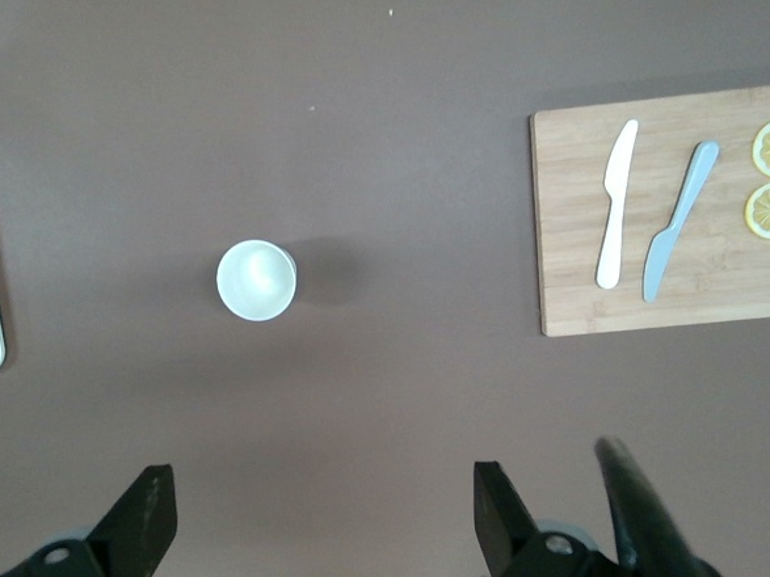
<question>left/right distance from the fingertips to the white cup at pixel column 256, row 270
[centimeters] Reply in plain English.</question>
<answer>The off-center distance of the white cup at pixel column 256, row 270 from the gripper centerline is 9.3 centimeters to the left.</answer>
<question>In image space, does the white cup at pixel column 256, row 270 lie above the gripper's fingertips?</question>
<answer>Yes.</answer>
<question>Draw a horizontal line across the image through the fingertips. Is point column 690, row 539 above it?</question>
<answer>No.</answer>
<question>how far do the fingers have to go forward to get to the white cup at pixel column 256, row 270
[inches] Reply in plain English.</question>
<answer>Depth-wise, along the approach, the white cup at pixel column 256, row 270 lies in front of the fingers by 15.1 inches.</answer>
